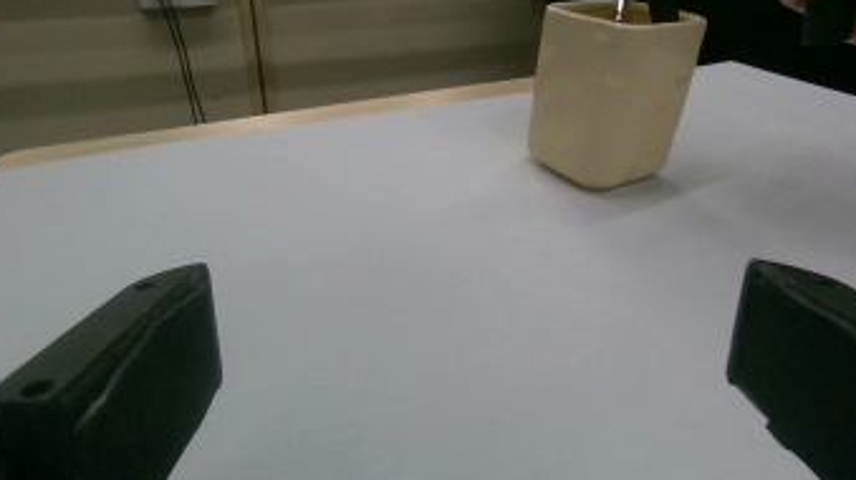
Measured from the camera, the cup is 322 millimeters away.
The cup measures 94 millimeters across.
